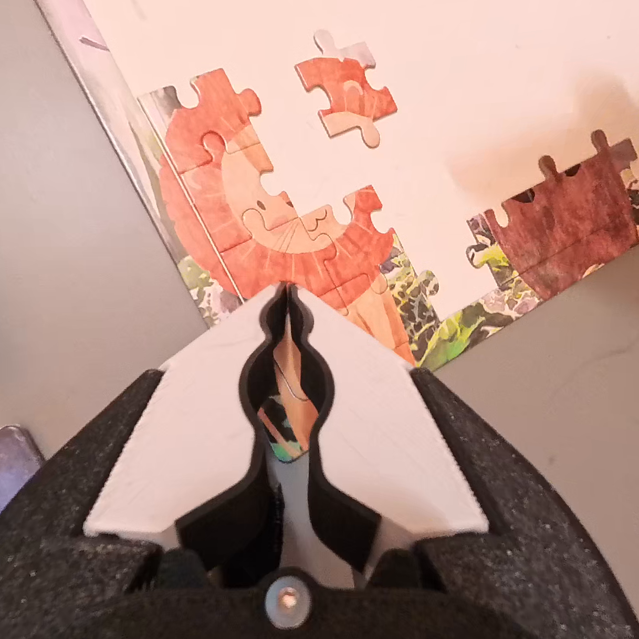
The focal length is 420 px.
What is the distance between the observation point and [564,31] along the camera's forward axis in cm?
21.2

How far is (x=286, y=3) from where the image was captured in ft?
0.561

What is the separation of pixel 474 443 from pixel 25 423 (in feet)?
0.432

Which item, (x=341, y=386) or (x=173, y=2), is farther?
(x=173, y=2)

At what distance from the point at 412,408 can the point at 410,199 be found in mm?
116

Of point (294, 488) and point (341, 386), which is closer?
point (341, 386)

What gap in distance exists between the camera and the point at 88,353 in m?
0.136

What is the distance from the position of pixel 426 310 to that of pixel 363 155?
6.8 centimetres

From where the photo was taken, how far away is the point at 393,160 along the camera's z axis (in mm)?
178

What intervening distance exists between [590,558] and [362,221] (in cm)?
13.3

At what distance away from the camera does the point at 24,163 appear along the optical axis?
136mm

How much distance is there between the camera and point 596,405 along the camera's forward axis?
0.196 m

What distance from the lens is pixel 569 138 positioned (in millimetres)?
207

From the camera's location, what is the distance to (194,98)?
155 millimetres

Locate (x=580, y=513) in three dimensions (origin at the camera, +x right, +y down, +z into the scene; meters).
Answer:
(0.112, 0.083, 0.187)

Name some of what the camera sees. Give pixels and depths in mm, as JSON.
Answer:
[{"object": "puzzle tray", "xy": [418, 4], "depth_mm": 189}, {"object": "half-built orange lion", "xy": [254, 228], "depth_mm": 157}]

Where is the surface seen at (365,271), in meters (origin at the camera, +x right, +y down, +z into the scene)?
(0.018, -0.019, 0.169)
